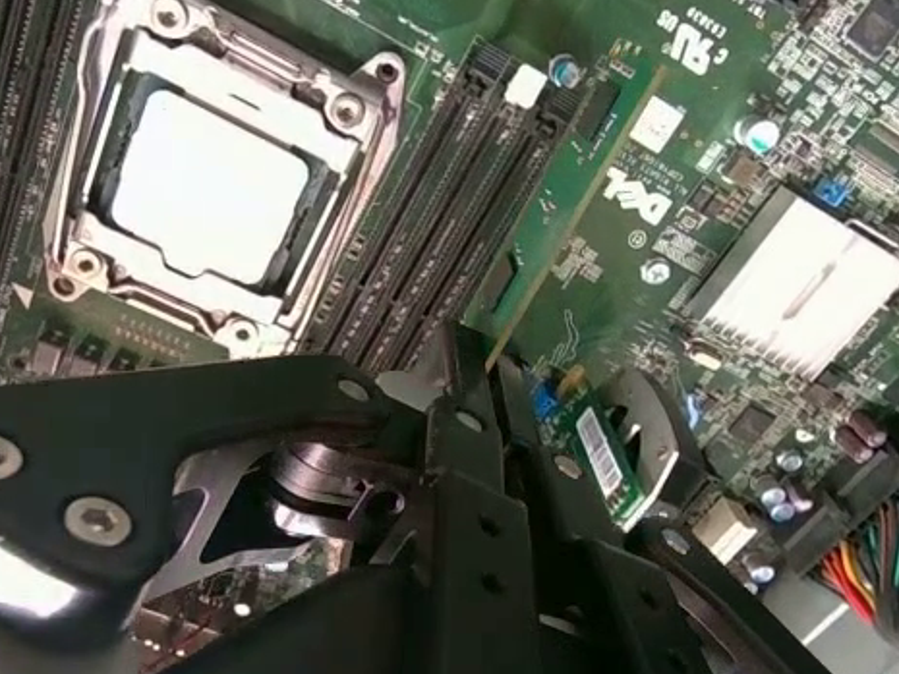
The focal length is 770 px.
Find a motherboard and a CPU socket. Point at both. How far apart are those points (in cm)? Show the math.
Motherboard: at (735, 176), depth: about 20.4 cm
CPU socket: at (229, 157), depth: about 19.5 cm
Difference in the image plane: about 13.3 cm
Depth difference = 20.4 - 19.5 = 0.9 cm
Total distance = sqrt(difference in the image plane^2 + depth difference^2) = sqrt(13.3^2 + 0.9^2) = 13.3 cm
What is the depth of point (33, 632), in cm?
7.0
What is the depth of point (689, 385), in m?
0.243
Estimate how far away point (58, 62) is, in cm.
18.7
